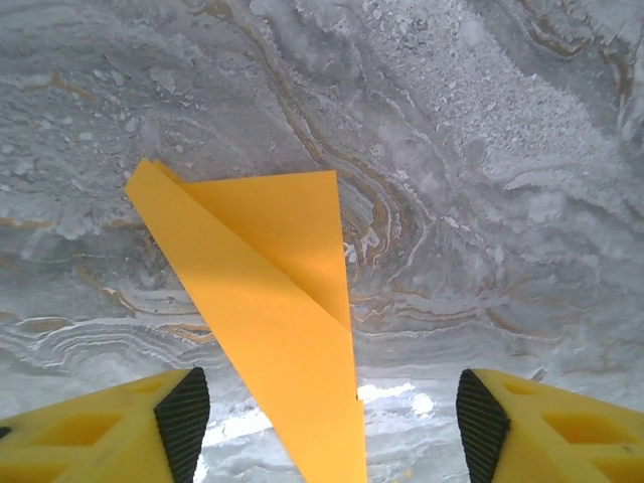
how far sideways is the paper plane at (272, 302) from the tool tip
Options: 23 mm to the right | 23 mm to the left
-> 23 mm to the left
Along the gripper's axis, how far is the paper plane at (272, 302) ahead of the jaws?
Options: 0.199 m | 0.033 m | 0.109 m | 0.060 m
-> 0.060 m
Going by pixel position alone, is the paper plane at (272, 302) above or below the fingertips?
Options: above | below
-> above
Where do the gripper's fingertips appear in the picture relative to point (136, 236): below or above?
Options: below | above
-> below
